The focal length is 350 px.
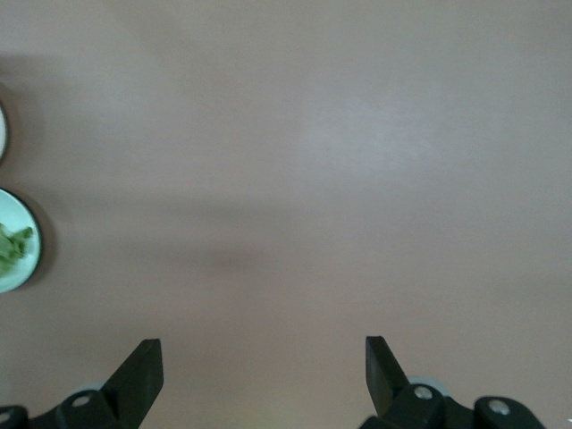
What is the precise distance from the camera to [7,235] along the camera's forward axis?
0.615 metres

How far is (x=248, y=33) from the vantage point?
0.565m

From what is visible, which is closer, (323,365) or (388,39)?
(388,39)

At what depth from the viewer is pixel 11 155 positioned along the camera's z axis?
2.010 ft

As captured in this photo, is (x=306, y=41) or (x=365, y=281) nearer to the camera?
(x=306, y=41)

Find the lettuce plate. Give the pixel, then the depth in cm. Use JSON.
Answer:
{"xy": [17, 254], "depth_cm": 62.2}

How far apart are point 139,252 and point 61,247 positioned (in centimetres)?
15.0

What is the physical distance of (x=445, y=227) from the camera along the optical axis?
602 millimetres

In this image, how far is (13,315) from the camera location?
663 mm

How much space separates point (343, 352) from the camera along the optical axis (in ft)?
2.121

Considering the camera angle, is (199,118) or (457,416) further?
(199,118)

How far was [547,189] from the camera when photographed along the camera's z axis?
584 mm

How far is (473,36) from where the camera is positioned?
1.809ft

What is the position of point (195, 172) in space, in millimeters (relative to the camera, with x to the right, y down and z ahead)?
(-163, -77, 605)

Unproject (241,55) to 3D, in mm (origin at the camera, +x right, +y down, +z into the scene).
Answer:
(-77, -266, 571)

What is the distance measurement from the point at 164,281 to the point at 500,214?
61.3 cm

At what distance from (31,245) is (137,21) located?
0.435 meters

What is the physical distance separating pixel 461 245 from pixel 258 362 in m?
0.430
